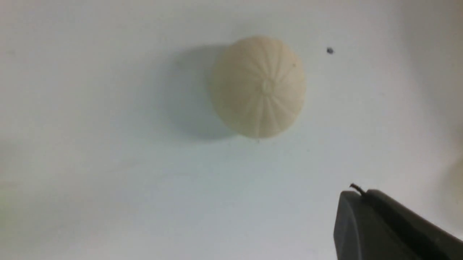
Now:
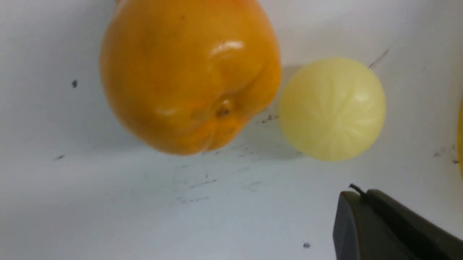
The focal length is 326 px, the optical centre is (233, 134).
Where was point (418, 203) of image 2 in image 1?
[429, 34]
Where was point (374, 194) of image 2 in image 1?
on the gripper
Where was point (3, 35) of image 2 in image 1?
out of view
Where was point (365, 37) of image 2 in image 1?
out of view
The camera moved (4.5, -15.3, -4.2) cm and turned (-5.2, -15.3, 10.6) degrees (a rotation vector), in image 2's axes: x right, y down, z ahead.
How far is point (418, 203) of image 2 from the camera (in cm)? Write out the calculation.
Match in image 1: (429, 34)
Lens distortion: small
Corrected for the turn = (429, 34) rotated by (5.2, 15.3, -10.6) degrees = (553, -82)
Disparity in y = -82 - 203 = -285 px
Pixels from centre = -82 - 134 = -216 px
Depth = (focal length * move down - pixels from centre * move ahead) / disparity = (326 * (-15.3) - (-216) * (-4.2)) / (-285) = (-4987.8 - 907.2) / (-285) = -5895 / (-285) = 20.7 cm
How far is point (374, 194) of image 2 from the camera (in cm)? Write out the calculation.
Match in image 1: it moves with the camera, so can't triangulate
Depth by eye ~ 11.1 cm
